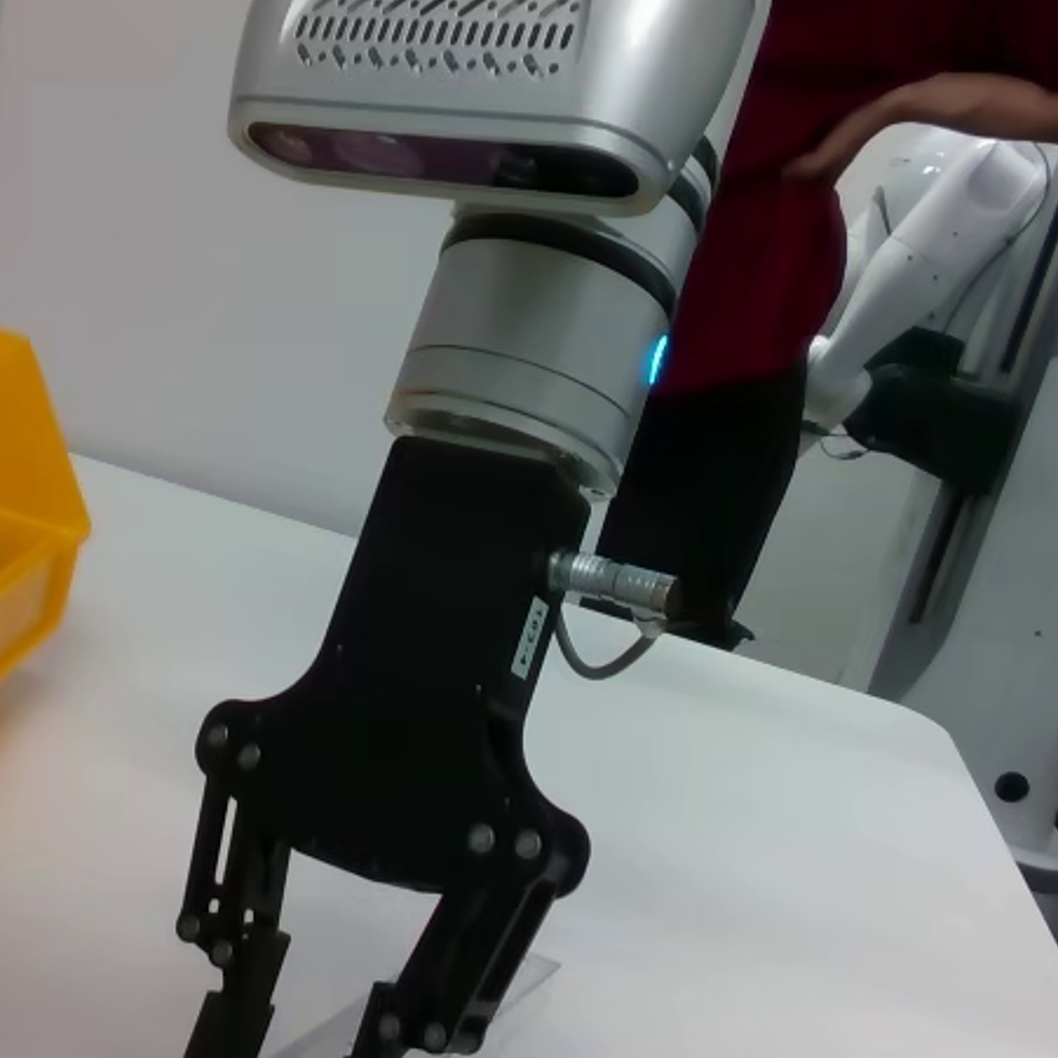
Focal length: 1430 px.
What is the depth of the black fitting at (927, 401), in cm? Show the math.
Physical span ~ 22.0 cm
Endpoints: (868, 372), (1015, 444)
Span in pixels = sqrt((1015 - 868)**2 + (444 - 372)**2) = 164 px
Depth = focal length * physical span / span in pixels = 1430 * 22.0 / 164 = 191.8 cm
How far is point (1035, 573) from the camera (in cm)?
189.7
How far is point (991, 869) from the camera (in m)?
0.572
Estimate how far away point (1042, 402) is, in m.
1.853
